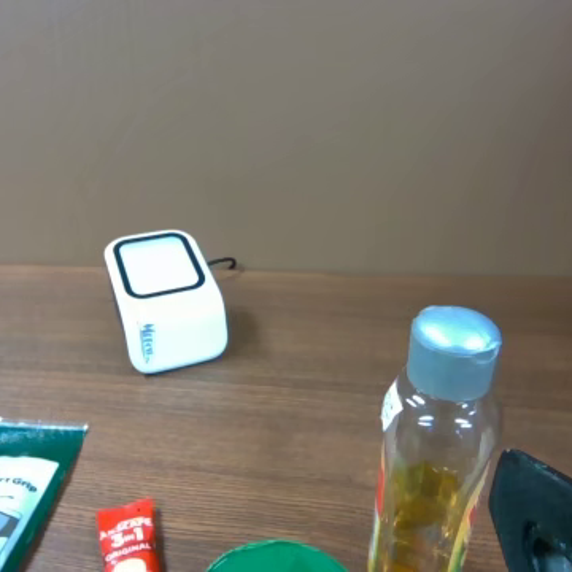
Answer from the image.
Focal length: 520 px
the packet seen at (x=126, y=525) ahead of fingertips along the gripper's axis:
14 centimeters
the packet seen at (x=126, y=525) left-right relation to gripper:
left
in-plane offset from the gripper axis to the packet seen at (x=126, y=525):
left 7 centimeters, then down 18 centimeters
